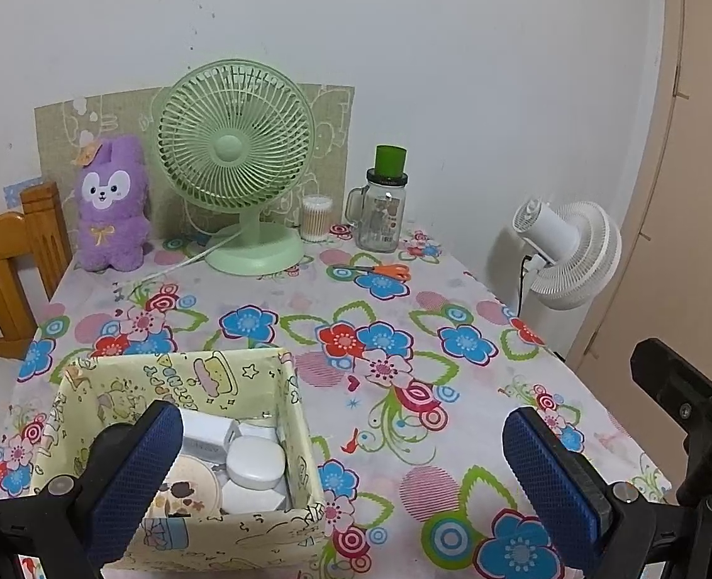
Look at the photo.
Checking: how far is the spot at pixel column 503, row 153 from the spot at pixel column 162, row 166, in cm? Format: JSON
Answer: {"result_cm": 75.8}
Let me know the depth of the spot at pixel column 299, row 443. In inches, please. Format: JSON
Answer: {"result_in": 9.6}
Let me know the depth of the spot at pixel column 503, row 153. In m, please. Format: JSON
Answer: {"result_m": 0.858}
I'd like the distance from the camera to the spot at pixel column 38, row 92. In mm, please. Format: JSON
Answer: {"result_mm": 432}
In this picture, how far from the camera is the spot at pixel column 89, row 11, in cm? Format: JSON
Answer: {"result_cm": 40.0}
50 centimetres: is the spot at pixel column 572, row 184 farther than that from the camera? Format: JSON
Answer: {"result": true}
